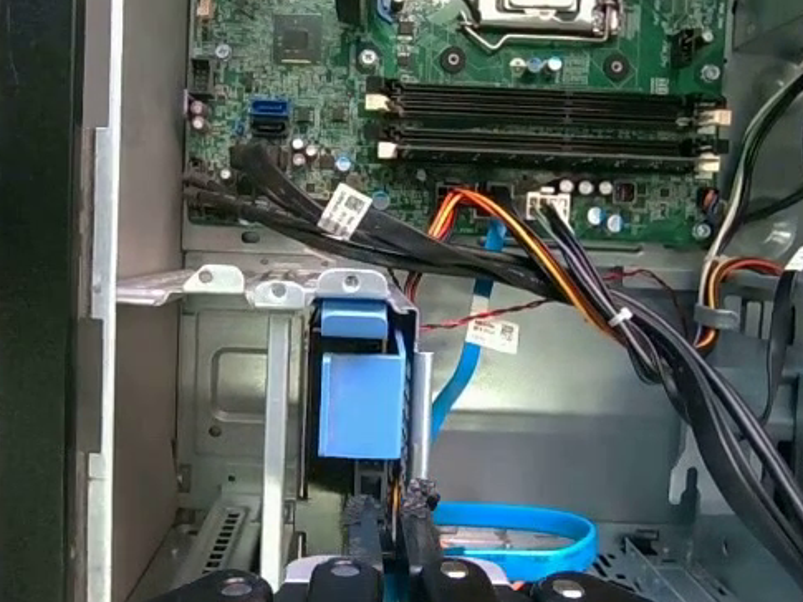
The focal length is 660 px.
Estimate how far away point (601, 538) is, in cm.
32.0
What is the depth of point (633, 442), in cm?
32.4
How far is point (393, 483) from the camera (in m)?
0.172
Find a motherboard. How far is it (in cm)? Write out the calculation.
Position in the image: (423, 28)
Edges: (192, 46), (723, 55)
Apparent size = sqrt((723 - 192)**2 + (55 - 46)**2) = 531 px
Real size ~ 24.2 cm
Depth = focal length * real size / apparent size = 660 * 24.2 / 531 = 30.1 cm
